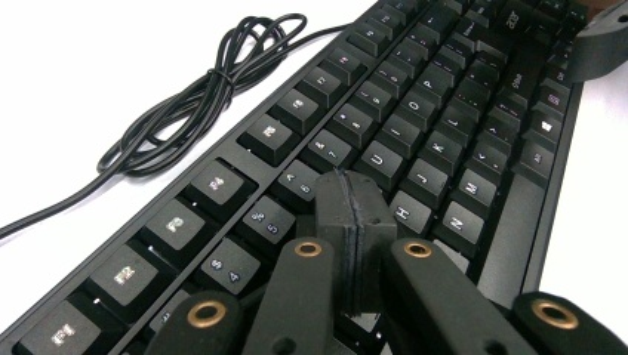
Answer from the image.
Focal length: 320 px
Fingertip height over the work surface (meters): 0.022
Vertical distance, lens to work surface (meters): 0.120
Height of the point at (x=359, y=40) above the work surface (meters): 0.019
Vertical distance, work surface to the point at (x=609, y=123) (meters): 0.000
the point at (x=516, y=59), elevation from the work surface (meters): 0.016
